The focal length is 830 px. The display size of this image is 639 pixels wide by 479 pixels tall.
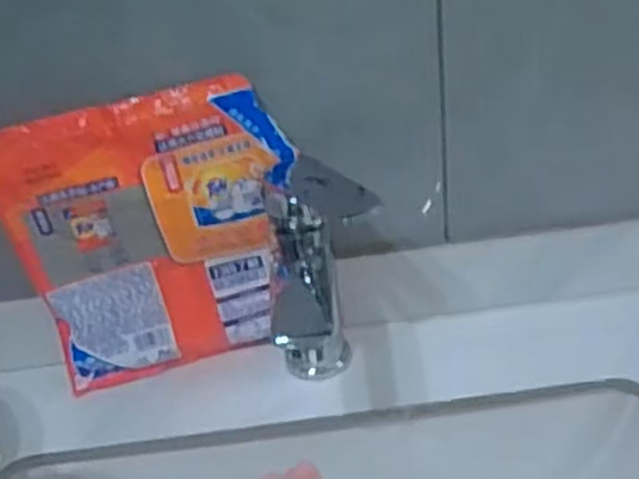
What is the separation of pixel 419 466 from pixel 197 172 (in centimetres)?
26.5

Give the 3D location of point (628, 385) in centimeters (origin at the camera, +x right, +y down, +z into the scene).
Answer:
(21.6, 10.2, 56.8)

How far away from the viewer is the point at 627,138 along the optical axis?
583 millimetres

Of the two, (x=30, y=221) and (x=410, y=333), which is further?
(x=410, y=333)

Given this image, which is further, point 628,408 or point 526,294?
point 526,294

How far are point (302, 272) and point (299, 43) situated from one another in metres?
0.148

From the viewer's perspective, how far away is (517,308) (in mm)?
633

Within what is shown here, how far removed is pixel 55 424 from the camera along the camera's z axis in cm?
59.9

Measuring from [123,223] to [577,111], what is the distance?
0.327 meters

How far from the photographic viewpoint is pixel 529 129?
0.579 meters

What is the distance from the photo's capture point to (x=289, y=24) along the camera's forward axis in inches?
20.80

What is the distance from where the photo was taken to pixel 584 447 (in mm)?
582

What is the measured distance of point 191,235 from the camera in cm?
58.5

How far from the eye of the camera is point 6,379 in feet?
2.098

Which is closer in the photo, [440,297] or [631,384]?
[631,384]

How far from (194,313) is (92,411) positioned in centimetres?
10.3

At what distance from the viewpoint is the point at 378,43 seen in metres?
0.540

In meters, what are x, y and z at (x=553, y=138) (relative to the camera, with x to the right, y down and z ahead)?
(0.167, -0.072, 0.583)

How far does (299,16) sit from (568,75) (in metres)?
0.190

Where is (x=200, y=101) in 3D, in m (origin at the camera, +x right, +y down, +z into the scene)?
(-0.078, -0.090, 0.547)
